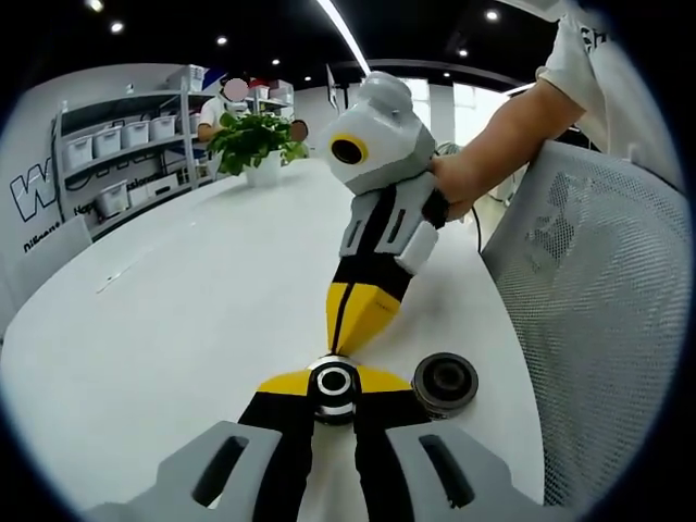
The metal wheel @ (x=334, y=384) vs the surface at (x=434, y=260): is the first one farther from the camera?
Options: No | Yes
No
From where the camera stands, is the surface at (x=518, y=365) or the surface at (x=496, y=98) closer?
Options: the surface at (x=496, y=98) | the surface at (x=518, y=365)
the surface at (x=518, y=365)
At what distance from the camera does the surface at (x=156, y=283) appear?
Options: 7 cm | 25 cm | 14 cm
25 cm
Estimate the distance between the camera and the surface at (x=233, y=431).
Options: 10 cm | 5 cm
5 cm
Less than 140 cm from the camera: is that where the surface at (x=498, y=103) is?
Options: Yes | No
No
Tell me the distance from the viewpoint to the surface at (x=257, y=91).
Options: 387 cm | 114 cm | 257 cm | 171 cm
257 cm
